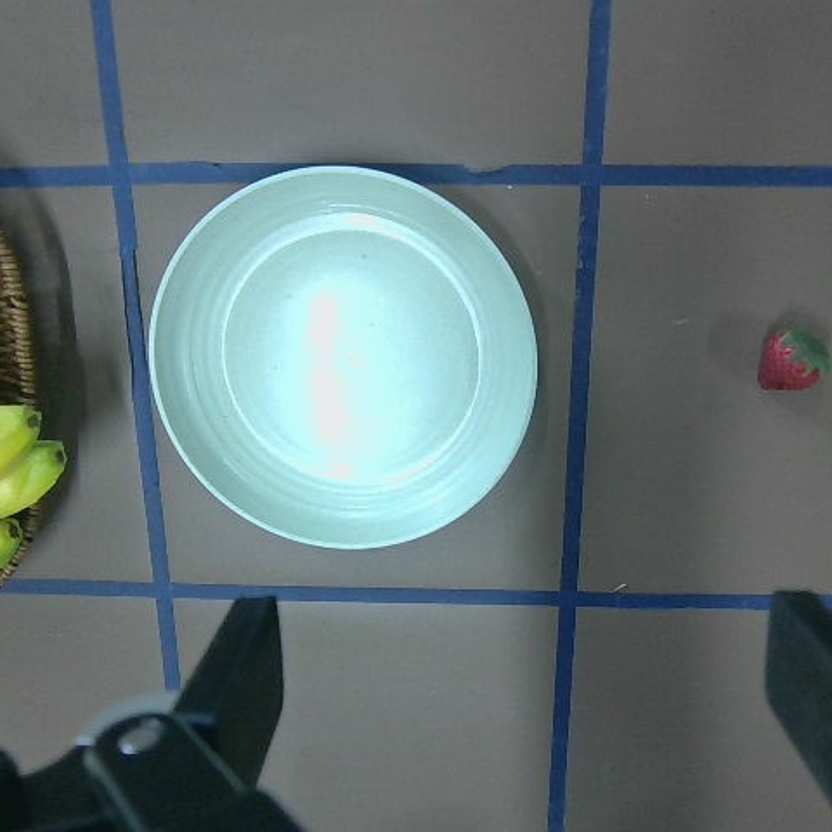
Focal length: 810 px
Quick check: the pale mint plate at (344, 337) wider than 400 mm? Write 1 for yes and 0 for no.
0
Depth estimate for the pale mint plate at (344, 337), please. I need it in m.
0.424 m
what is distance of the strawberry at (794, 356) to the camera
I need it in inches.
15.6 in
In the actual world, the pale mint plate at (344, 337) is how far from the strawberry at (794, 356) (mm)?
227 mm
